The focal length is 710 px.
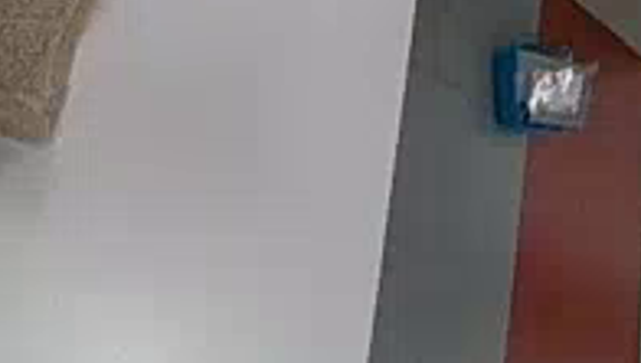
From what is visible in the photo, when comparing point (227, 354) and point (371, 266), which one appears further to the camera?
point (371, 266)

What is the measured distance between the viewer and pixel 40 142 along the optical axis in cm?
21.5

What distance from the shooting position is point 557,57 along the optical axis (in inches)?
76.82

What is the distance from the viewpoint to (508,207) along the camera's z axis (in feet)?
6.484

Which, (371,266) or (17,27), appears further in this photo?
(371,266)

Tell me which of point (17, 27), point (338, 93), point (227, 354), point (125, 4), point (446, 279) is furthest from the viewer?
point (446, 279)

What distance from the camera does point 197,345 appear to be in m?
0.258

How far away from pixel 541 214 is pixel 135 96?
6.502ft

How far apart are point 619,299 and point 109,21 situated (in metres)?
2.482

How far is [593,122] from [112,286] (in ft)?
7.588

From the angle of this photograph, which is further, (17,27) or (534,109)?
(534,109)

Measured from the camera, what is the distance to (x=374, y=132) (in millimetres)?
325

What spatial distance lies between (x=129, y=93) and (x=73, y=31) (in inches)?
1.16

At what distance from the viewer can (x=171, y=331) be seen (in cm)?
25.0

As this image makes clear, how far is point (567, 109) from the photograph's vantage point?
1.943 metres

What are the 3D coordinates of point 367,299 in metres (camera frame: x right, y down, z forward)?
(0.019, 0.050, 0.319)

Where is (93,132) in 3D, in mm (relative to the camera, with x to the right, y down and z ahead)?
(-75, -16, 227)

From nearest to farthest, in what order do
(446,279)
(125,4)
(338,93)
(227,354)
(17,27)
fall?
1. (17,27)
2. (125,4)
3. (227,354)
4. (338,93)
5. (446,279)

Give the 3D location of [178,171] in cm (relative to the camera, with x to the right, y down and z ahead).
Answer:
(-5.1, -0.4, 25.1)

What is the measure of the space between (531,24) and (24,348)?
6.698ft

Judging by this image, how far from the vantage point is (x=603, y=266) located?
2.372 metres

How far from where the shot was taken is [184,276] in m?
0.254

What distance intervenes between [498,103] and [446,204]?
34.6 cm
